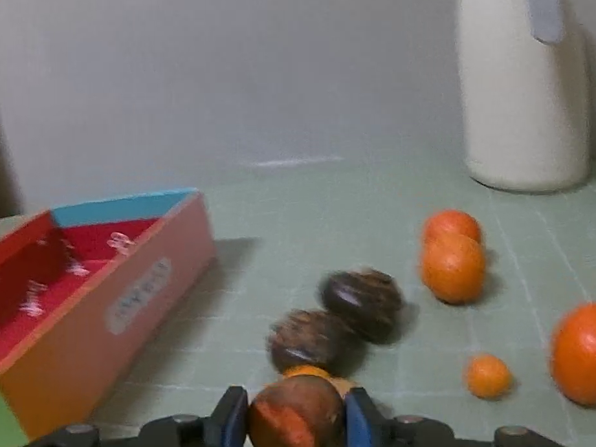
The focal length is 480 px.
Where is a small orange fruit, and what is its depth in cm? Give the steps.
Location: (488, 376)
Edges: (475, 397), (500, 359)
Size in the image = sqrt((500 - 475)**2 + (397 - 359)**2) = 45 px
True size ~ 2.0 cm
Distance = focal length * true size / size in the image = 480 * 2.0 / 45 = 21.3 cm
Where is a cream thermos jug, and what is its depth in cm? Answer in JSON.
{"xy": [525, 59], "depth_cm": 36.1}
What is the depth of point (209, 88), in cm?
59.8
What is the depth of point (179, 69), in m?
0.594
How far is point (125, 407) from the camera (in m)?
0.243
